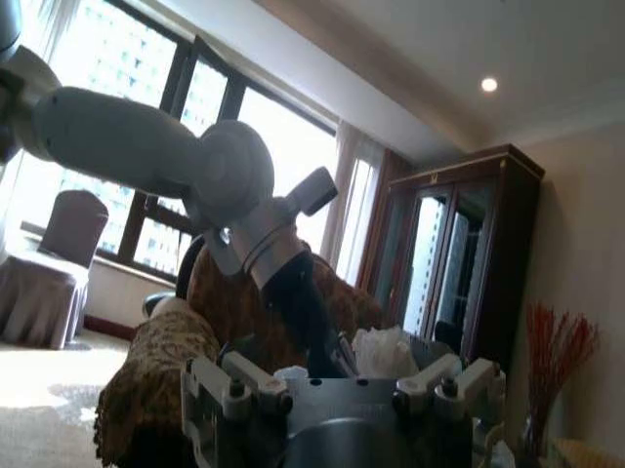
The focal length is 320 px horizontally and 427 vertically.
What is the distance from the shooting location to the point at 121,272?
3059 millimetres

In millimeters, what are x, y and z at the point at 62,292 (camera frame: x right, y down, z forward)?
(-1862, 295, 2324)

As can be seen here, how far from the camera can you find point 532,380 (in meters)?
2.045

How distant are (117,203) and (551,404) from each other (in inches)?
152.24

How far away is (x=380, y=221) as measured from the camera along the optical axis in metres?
3.853

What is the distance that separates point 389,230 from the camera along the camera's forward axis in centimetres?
363.6

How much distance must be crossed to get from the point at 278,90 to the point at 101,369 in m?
2.733

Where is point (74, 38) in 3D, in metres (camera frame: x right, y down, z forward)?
(-2.352, -1.468, 3.084)

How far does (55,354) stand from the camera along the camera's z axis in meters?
2.266

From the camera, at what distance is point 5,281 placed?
2.193 metres

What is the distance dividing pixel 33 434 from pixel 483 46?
3174mm

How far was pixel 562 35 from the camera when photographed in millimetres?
2031

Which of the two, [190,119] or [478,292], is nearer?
[478,292]

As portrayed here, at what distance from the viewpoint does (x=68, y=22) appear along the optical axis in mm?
2976

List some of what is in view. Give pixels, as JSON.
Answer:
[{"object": "wad", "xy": [386, 352]}]

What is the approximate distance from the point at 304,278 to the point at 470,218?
259.4 cm

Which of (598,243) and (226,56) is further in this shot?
(226,56)

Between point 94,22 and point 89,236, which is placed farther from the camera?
point 94,22
